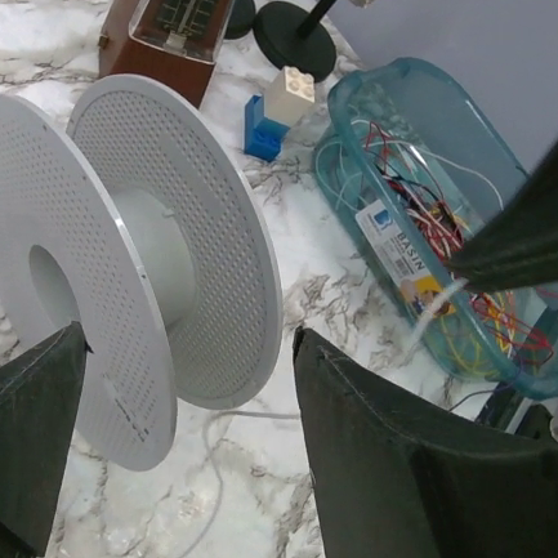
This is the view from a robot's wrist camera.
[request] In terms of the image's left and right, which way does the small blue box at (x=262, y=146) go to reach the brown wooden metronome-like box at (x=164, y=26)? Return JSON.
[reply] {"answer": "left"}
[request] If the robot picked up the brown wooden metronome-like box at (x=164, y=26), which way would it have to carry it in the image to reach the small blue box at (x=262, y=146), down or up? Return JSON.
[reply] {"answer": "down"}
